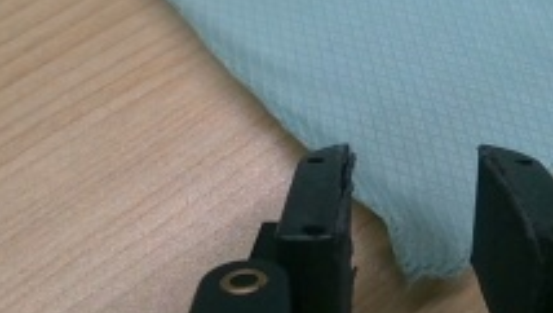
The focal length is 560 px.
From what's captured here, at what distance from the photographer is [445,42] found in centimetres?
14.2

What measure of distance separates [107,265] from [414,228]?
2.66 inches

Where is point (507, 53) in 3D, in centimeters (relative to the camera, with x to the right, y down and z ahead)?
(6.0, -2.7, 13.8)

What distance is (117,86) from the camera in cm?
14.8

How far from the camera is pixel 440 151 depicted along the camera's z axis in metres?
0.129

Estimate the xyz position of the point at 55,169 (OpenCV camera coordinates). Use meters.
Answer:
(-0.051, 0.003, 0.140)

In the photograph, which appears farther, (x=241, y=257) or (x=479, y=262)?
(x=241, y=257)

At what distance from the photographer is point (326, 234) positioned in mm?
74

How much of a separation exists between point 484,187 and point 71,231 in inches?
3.59

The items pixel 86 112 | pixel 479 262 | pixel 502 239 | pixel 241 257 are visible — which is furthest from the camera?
pixel 86 112

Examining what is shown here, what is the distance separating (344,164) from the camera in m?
0.094

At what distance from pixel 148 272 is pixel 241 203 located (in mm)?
25

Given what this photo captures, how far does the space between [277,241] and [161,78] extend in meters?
0.085

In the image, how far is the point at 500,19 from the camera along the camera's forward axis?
14.3cm

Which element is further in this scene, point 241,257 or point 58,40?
point 58,40

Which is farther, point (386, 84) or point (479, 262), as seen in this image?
point (386, 84)

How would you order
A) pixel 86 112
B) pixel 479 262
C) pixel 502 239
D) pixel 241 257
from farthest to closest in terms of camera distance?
1. pixel 86 112
2. pixel 241 257
3. pixel 479 262
4. pixel 502 239

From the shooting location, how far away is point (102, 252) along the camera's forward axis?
12.9 cm

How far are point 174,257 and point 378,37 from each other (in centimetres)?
7.4

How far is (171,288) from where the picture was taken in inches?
4.87

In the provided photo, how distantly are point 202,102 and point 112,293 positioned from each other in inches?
1.93

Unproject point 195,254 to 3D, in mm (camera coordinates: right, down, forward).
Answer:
(-17, 21, 126)

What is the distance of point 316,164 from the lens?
93 millimetres
